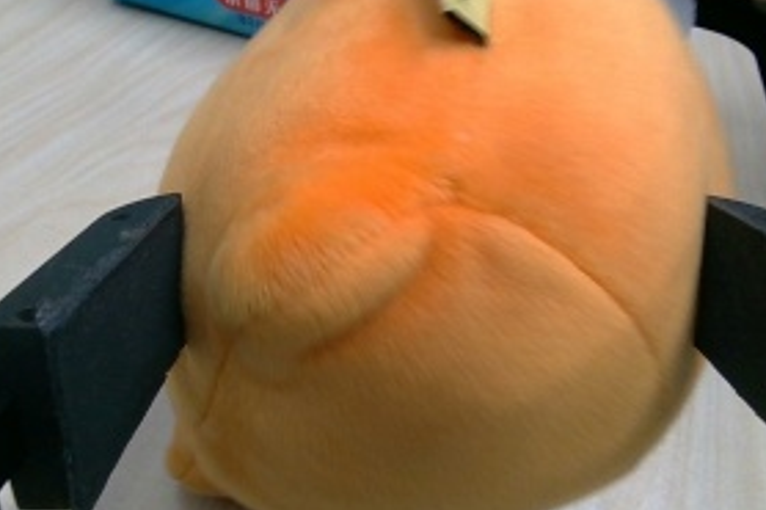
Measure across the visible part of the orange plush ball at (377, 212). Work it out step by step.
Real size: about 7.4 cm
Edges: (185, 212), (704, 212)
Apparent size = 704 - 185 = 519 px
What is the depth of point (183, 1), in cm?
28.5
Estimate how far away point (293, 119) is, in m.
0.079
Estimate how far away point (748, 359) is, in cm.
8.0
